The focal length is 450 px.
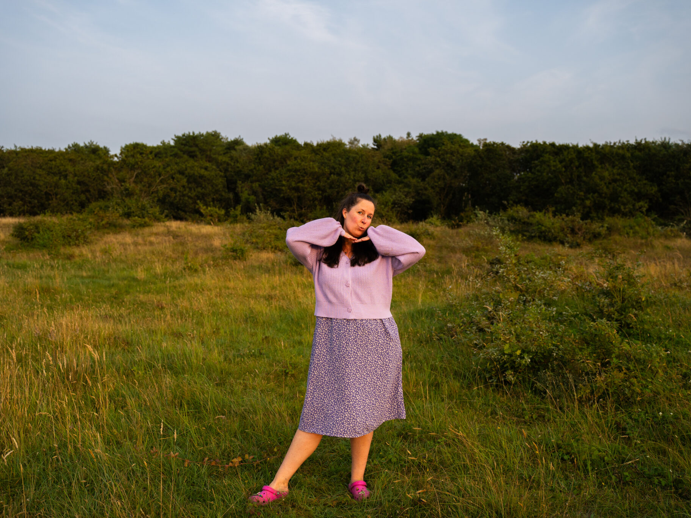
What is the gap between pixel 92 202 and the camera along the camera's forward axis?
91.2ft

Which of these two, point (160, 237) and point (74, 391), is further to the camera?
point (160, 237)

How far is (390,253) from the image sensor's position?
2423 millimetres

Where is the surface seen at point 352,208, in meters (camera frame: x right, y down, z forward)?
(0.04, -0.28, 2.46)

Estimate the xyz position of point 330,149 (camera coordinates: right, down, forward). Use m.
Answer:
(-1.14, -8.31, 34.14)

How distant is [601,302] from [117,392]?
4806 millimetres

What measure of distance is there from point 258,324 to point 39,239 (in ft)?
34.1

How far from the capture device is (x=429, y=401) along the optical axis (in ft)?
11.9

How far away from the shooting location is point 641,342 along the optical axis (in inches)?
166

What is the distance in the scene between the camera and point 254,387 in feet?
13.0

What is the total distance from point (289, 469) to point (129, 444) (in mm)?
1152

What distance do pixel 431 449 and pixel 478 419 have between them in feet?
1.88

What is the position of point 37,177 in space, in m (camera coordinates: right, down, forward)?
(-18.81, -4.99, 27.31)

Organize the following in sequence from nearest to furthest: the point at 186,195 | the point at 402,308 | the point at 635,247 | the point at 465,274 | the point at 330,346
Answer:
the point at 330,346, the point at 402,308, the point at 465,274, the point at 635,247, the point at 186,195

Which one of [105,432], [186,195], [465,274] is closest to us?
[105,432]

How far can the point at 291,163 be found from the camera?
27.6 m

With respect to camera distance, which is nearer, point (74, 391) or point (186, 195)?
point (74, 391)

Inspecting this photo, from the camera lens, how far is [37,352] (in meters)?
4.43

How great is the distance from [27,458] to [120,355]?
73.6 inches

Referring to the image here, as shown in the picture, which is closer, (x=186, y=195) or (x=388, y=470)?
(x=388, y=470)

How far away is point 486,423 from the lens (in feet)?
10.8

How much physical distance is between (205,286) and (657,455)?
285 inches

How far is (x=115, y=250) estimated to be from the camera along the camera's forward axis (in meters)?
12.7
